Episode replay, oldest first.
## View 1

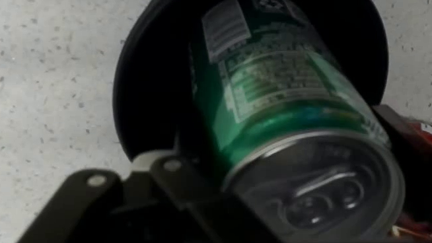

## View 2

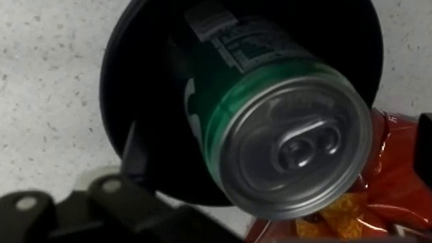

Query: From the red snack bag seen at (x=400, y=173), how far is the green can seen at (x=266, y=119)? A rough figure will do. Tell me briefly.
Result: Straight line: 16 centimeters.
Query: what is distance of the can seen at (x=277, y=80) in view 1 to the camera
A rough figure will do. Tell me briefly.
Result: Close to 15 centimeters.
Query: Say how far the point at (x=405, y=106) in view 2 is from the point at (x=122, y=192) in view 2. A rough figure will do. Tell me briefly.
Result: About 24 centimeters, straight-line.
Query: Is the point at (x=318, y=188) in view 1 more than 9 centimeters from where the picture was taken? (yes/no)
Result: Yes.
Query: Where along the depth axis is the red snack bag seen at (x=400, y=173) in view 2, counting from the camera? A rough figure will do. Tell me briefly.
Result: Its depth is about 28 centimeters.
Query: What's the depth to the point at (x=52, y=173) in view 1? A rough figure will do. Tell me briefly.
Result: Maybe 28 centimeters.
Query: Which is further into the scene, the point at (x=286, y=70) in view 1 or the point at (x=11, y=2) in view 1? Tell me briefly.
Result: The point at (x=11, y=2) in view 1 is further away.
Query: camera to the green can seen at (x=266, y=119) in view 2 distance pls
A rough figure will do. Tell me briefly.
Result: About 15 centimeters from the camera.
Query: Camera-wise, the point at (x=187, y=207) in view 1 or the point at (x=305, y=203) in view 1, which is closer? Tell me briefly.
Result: Going with the point at (x=187, y=207) in view 1.
